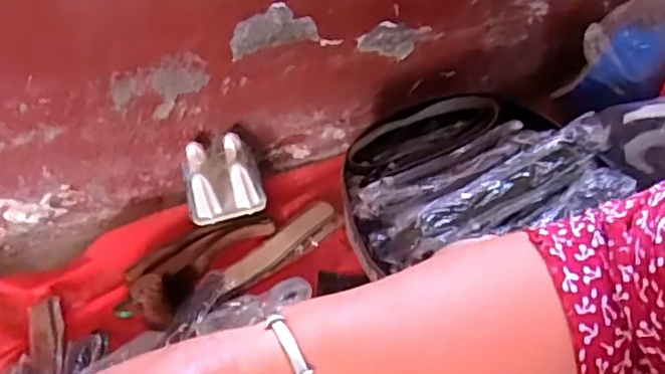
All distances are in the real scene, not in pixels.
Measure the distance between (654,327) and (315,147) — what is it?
0.901 metres

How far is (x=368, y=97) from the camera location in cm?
110.8

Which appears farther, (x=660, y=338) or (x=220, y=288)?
(x=220, y=288)

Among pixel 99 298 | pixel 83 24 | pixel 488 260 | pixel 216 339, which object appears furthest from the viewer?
pixel 99 298

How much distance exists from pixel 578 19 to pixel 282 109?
537 millimetres

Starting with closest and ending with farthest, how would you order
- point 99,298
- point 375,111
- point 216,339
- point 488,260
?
point 216,339, point 488,260, point 99,298, point 375,111

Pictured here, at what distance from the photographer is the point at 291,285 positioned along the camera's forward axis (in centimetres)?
96.8

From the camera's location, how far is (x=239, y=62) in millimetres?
999

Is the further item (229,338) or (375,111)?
(375,111)

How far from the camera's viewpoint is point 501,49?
1.110 metres

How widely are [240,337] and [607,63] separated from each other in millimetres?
900

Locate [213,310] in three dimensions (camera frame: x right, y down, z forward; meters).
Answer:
(-0.177, 0.183, 0.943)

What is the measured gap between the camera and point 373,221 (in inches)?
33.82

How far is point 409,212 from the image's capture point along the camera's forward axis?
84.8 cm

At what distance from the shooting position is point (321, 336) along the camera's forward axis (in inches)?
11.77

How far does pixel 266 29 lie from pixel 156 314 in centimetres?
45.7

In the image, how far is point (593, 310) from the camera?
0.312 metres

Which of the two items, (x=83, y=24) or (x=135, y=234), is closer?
(x=83, y=24)

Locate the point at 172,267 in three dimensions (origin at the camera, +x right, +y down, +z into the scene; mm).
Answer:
(-255, 129, 1013)

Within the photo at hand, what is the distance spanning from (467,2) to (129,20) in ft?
1.731

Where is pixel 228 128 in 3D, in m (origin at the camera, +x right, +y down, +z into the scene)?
(-0.177, -0.100, 1.081)

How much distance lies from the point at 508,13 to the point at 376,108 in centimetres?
27.2

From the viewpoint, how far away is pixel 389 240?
2.696ft
